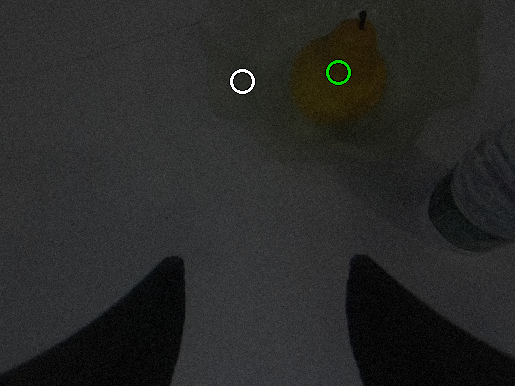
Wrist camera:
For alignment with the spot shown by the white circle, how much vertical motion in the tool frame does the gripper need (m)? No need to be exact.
0.03 metres up
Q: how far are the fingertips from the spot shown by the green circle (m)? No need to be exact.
About 0.20 metres
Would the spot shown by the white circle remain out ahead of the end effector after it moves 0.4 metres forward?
No
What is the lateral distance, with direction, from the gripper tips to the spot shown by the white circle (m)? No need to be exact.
0.02 metres to the left
